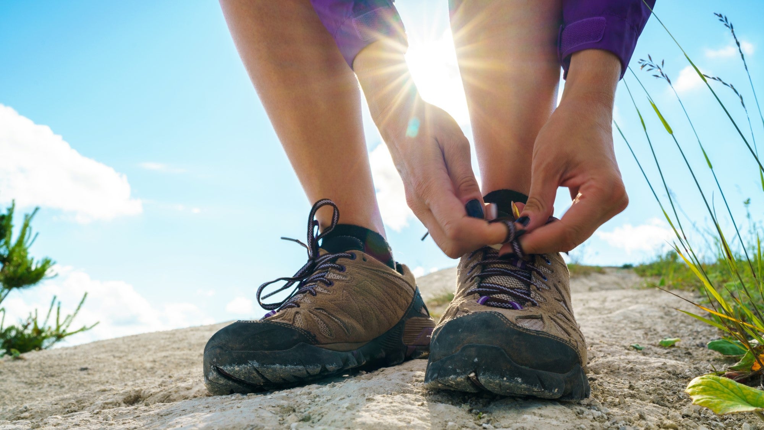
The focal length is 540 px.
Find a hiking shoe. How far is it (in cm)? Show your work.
Position in the image: (323, 323)
Opposite edges: (204, 371), (417, 288)
Size in pixels = √((417 − 204)² + (371 − 288)²) = 229 px
Physical size ≈ 17.5 cm
Depth = focal length × physical size / size in pixels = 540 × 17.5 / 229 = 41.3 cm
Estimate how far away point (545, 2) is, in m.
0.408
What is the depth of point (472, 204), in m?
0.338
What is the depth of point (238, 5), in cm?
46.4
